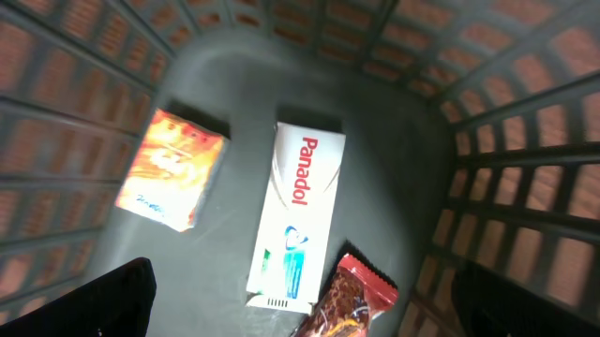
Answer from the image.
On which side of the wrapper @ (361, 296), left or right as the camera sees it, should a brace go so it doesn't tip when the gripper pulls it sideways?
left
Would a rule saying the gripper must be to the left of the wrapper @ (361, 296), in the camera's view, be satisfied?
yes
